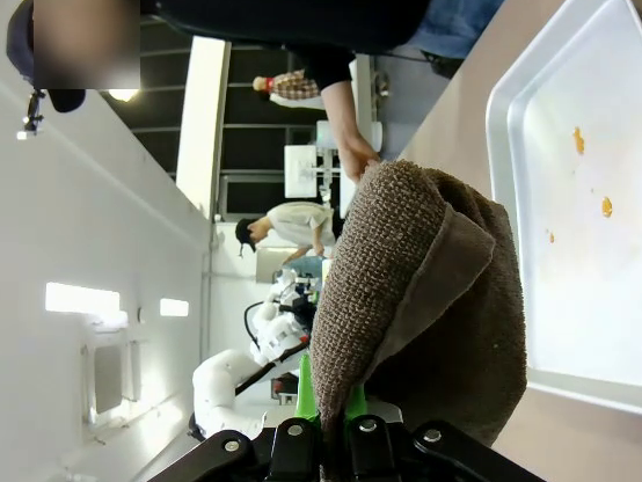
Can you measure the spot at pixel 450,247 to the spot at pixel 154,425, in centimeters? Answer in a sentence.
The spot at pixel 154,425 lies at a distance from the spot at pixel 450,247 of about 412.6 cm.
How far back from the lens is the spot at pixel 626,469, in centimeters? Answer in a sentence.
From the viewpoint of this photo, the spot at pixel 626,469 is 24.7 cm away.
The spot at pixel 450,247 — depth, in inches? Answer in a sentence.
The spot at pixel 450,247 has a depth from the camera of 4.3 in.
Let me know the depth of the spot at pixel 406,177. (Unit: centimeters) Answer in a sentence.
The range from the camera to the spot at pixel 406,177 is 10.9 cm.
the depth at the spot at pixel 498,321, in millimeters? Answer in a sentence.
The z-distance from the camera to the spot at pixel 498,321 is 137 mm.
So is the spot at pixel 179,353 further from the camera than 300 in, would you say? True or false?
false
